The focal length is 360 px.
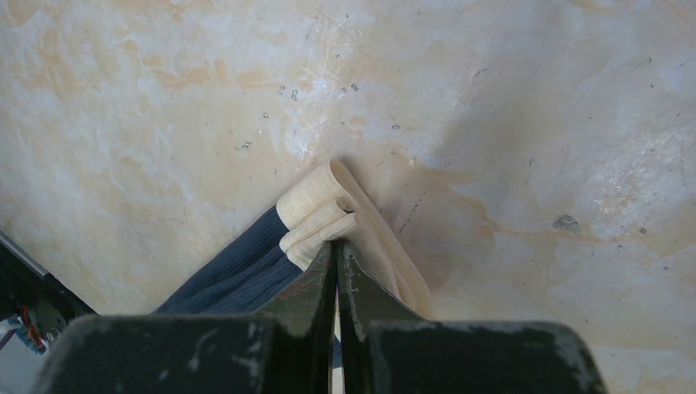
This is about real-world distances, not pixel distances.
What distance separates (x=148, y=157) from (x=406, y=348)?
22.1 cm

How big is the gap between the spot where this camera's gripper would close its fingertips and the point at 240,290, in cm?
8.4

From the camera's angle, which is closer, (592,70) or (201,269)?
(592,70)

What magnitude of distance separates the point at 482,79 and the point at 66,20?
0.235 meters

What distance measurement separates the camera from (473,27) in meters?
0.113

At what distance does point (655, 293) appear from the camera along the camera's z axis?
113 mm

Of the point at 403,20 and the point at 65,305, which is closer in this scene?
the point at 403,20

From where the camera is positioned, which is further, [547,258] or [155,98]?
[155,98]

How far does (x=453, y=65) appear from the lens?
119mm

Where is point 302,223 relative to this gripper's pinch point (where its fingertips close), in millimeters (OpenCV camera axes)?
(-16, -10, 3)

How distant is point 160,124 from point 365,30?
0.131 m

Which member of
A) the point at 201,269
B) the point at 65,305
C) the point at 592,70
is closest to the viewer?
the point at 592,70

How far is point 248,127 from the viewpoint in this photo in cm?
16.7

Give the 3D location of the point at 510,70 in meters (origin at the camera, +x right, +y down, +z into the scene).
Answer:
(0.051, -0.041, 0.112)

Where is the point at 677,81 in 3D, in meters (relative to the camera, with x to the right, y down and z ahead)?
(0.089, -0.032, 0.095)

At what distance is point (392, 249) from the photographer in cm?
14.7

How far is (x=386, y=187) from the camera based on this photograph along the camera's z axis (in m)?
0.145

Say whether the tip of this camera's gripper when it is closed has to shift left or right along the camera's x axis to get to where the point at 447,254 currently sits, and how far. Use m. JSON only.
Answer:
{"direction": "right", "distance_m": 0.044}

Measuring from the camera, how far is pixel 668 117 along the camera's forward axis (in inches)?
3.86

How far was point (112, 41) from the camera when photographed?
0.191 m

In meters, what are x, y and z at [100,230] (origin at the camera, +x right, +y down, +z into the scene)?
(-0.188, 0.023, 0.266)

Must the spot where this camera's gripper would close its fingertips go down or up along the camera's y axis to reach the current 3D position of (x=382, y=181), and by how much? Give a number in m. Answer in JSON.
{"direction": "up", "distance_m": 0.028}

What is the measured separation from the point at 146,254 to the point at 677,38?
286mm

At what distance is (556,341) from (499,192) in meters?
0.100

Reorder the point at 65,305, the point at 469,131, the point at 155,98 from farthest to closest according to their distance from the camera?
the point at 65,305 → the point at 155,98 → the point at 469,131

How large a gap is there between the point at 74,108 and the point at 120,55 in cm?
6.9

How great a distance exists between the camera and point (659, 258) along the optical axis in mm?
110
